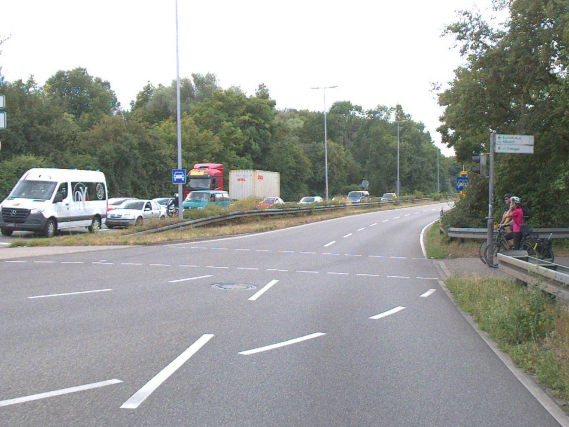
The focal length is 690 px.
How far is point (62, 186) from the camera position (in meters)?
28.2

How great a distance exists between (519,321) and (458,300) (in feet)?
13.0

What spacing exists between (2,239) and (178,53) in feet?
33.6

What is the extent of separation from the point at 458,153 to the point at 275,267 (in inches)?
958

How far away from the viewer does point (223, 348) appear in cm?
742

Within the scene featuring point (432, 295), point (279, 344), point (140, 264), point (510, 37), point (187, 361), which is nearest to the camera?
point (187, 361)

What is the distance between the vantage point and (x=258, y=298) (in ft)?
37.3

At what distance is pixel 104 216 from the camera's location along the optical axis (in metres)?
31.5

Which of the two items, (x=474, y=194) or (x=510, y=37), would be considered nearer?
(x=510, y=37)

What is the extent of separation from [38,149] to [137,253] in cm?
3790

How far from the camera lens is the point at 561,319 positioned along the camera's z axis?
8.53 m

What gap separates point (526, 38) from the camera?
20988mm

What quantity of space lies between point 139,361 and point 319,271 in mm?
9725

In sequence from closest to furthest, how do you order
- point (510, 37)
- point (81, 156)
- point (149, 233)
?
1. point (510, 37)
2. point (149, 233)
3. point (81, 156)

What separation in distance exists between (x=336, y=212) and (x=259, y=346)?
4569 cm

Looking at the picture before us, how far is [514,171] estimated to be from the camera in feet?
74.6

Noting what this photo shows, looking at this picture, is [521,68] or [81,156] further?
[81,156]

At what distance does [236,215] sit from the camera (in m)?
36.3

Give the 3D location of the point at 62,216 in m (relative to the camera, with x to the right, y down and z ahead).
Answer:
(-8.83, 0.11, 28.24)

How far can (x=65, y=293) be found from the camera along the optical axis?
457 inches

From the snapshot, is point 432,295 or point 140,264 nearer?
point 432,295

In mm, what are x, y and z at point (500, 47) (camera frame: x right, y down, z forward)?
(6929, -5087, 21806)

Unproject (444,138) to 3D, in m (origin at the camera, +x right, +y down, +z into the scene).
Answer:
(9.93, -4.46, 42.52)
